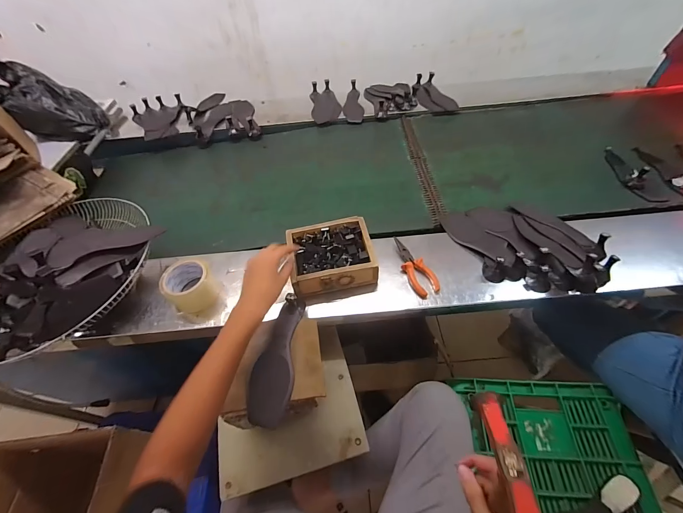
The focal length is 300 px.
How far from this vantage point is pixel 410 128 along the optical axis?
1019 millimetres

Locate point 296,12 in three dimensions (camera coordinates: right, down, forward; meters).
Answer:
(-0.235, -1.288, 1.580)

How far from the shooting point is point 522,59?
68.22 inches

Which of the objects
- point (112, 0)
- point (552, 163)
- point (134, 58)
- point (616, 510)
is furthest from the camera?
point (134, 58)

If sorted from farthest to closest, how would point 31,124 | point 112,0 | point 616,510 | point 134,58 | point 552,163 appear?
point 134,58
point 112,0
point 31,124
point 552,163
point 616,510

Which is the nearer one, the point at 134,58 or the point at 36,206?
the point at 36,206

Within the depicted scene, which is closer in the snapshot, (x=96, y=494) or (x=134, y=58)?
(x=96, y=494)

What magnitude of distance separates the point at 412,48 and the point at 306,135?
3.697ft

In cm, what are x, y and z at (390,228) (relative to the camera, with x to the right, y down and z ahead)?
(13.0, -7.5, 79.1)

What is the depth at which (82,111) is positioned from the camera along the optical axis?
1.04m

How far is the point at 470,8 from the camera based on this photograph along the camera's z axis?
63.37 inches

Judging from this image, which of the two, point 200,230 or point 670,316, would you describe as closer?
point 200,230

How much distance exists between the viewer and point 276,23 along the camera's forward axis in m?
1.61

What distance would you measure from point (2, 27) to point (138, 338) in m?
1.85

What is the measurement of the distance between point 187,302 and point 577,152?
1.10 meters

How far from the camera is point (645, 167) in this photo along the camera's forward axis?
76.5cm

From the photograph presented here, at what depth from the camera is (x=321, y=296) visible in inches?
24.93

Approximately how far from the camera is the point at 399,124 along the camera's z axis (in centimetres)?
104.1

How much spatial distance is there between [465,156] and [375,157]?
0.27 metres

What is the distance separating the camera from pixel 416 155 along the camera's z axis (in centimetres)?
93.4

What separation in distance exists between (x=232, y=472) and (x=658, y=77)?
1744mm

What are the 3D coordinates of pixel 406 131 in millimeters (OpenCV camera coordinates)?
(219, -422, 1011)

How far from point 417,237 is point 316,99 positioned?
2.576 feet
